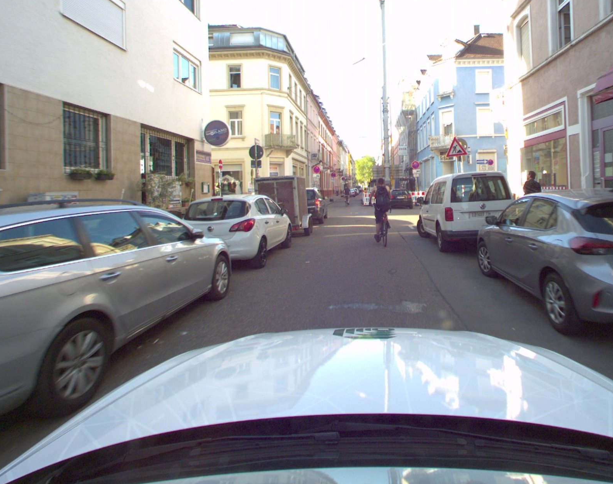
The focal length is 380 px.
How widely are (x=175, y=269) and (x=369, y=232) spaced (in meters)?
8.52

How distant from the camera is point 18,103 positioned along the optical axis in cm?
719

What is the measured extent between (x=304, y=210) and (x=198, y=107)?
5.65 meters

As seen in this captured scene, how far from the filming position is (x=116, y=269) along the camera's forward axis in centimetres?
356

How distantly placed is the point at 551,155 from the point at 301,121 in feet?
84.5

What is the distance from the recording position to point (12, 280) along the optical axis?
2.73 meters

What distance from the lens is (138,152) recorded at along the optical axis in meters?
10.7

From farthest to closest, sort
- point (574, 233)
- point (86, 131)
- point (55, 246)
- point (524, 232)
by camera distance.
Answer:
point (86, 131) → point (524, 232) → point (574, 233) → point (55, 246)

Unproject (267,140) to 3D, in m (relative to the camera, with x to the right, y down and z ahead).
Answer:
(-2.79, -7.62, 28.41)

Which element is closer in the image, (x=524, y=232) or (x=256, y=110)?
(x=524, y=232)

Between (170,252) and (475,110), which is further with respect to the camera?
(475,110)

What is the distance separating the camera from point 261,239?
7.71 metres

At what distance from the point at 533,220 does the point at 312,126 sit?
40664 mm

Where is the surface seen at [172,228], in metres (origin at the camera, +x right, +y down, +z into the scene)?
(-1.59, -0.20, 4.91)

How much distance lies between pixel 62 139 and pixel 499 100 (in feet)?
48.0

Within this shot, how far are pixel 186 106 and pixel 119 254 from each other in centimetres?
1098

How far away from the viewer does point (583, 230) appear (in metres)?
3.36

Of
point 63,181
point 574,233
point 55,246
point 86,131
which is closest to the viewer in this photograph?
point 55,246

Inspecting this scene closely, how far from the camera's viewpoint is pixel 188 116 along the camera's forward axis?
13409mm

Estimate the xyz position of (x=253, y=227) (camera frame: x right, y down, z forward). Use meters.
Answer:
(-0.95, -0.30, 7.50)

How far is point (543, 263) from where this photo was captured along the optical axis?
12.5 feet

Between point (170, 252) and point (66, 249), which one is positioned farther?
point (170, 252)

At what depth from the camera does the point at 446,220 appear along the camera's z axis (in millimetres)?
8079
